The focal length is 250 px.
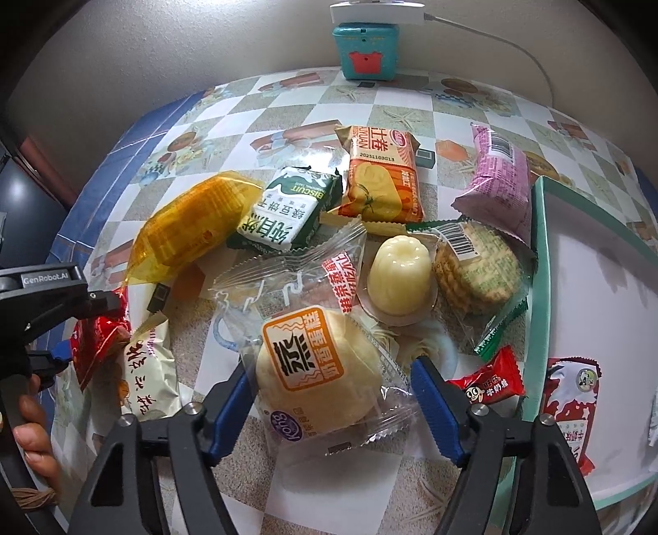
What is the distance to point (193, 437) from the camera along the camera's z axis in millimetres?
57

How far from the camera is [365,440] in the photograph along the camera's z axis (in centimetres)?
11.6

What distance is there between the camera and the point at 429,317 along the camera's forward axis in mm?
135

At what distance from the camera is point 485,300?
0.11 m

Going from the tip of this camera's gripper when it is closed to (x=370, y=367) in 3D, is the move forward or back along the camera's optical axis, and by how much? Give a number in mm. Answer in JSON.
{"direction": "back", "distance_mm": 31}

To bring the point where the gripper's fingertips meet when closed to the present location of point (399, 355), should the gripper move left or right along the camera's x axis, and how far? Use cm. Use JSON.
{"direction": "right", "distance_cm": 3.4}

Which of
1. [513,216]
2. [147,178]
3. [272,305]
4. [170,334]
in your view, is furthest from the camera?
[147,178]

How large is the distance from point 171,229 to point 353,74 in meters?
0.30

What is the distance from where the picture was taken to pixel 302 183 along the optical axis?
0.15 meters

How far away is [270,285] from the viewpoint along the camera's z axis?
104mm

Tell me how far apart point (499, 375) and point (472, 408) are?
0.05m

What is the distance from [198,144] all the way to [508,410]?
0.39m

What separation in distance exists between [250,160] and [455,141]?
7.64 inches

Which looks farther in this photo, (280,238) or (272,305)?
(280,238)

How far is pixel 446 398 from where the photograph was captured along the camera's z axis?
7.9 cm

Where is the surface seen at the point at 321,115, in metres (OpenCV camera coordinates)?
(-0.013, -0.186, 0.223)

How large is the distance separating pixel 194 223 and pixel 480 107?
0.33 meters

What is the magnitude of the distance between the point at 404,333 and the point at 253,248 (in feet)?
0.35

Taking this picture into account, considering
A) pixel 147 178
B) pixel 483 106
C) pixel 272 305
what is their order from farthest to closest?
pixel 147 178, pixel 483 106, pixel 272 305

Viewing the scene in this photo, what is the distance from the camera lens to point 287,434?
99 millimetres

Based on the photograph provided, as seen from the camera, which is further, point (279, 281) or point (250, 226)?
point (250, 226)

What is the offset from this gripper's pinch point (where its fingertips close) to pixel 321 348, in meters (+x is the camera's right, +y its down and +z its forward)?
(-0.005, -0.015, -0.039)

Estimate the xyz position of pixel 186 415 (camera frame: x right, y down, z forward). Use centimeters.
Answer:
(-4.8, 4.0, 6.5)

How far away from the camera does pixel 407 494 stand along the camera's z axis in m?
0.10

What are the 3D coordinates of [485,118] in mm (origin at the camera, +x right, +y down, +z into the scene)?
(173, -195, 199)

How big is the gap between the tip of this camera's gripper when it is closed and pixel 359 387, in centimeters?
3.5

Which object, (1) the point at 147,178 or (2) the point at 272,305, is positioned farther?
(1) the point at 147,178
